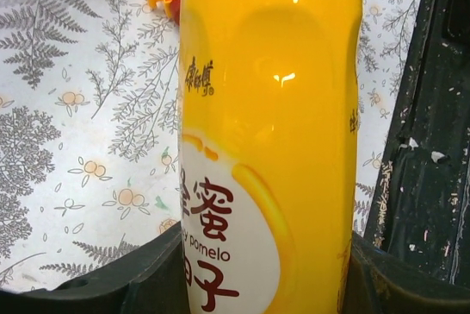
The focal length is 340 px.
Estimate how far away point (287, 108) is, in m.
0.073
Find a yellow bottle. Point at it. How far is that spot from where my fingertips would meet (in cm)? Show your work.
Where the fingertips would meet: pixel (264, 222), depth ~ 14.9 cm
Yellow bottle: pixel (268, 148), depth ~ 7.4 cm
Forward = object depth - fingertip depth = 7.4 - 14.9 = -7.5 cm
Right of the fingertips ~ 0.1 cm
Down from the fingertips ~ -2.5 cm
Straight-line distance = sqrt(forward**2 + right**2 + down**2) = sqrt((-7.5)**2 + 0.1**2 + (-2.5)**2) = 7.9 cm
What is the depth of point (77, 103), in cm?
27.2
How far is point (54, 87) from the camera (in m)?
0.272
